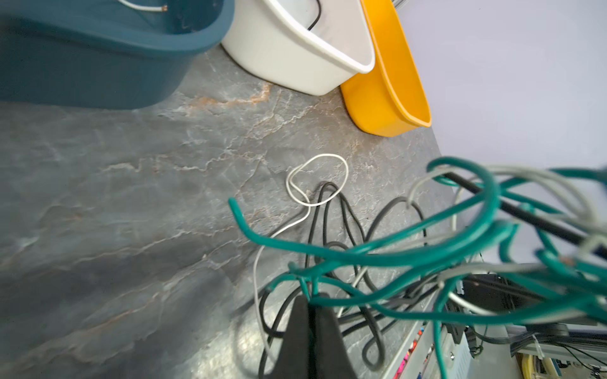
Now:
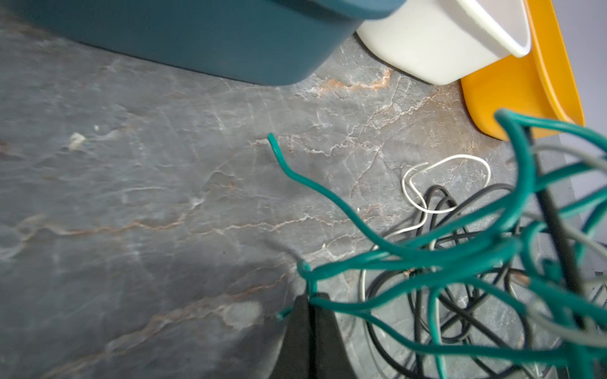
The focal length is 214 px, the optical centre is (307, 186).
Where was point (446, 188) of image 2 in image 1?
[334, 182]
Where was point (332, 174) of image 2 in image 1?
[210, 187]
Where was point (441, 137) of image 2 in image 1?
[325, 139]
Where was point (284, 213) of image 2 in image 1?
[152, 233]
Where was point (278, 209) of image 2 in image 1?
[145, 231]
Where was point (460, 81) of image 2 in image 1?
[340, 90]
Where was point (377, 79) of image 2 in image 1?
[255, 93]
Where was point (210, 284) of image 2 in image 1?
[54, 326]
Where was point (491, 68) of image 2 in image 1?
[358, 80]
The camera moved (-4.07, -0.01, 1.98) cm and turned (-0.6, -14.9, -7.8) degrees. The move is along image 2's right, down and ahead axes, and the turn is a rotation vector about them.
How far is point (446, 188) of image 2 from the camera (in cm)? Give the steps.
Match in image 1: (334, 182)
Lens distortion: small
Corrected for the turn = (334, 182) rotated by (0.6, 14.9, 7.8) degrees = (394, 187)
Disparity in x = 394 − 446 = -52 px
Pixels from centre = 394 − 307 = 87 px
Depth = (focal length × move right − pixels from centre × move ahead) ÷ disparity = (214 × (-4.07) − 87 × 1.98) ÷ (-52) = (-870.98 − 172.26) ÷ (-52) = -1043.24 ÷ (-52) = 20.1 cm
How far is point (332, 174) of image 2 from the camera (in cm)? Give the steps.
Match in image 1: (210, 187)
Lens distortion: small
Corrected for the turn = (210, 187) rotated by (0.6, 14.9, 7.8) degrees = (272, 176)
Disparity in x = 272 − 332 = -60 px
Pixels from centre = 272 − 307 = -35 px
Depth = (focal length × move right − pixels from centre × move ahead) ÷ disparity = (214 × (-4.07) − (-35) × 1.98) ÷ (-60) = (-870.98 − (-69.3)) ÷ (-60) = -801.68 ÷ (-60) = 13.4 cm
